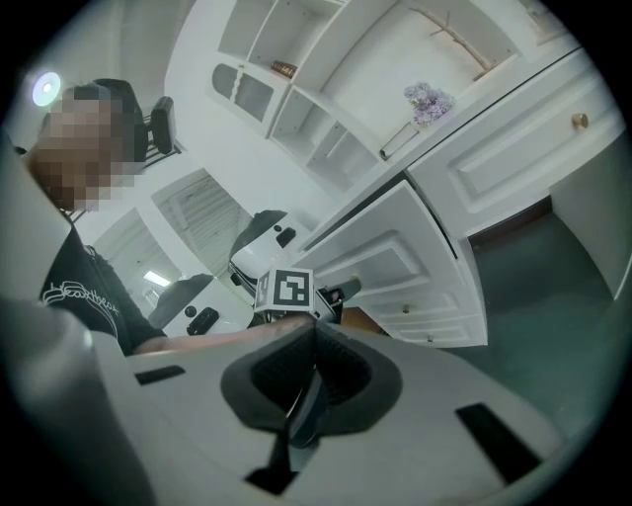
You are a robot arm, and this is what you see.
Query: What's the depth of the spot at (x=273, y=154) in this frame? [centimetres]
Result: About 101.1 centimetres.
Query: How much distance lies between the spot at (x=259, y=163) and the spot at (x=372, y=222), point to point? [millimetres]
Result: About 1285 millimetres.
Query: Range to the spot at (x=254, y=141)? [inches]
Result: About 39.5 inches.
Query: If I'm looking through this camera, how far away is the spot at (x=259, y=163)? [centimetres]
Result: About 113.1 centimetres.
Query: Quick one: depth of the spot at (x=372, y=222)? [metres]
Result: About 0.228 metres.
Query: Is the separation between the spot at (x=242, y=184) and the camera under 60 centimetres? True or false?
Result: False.
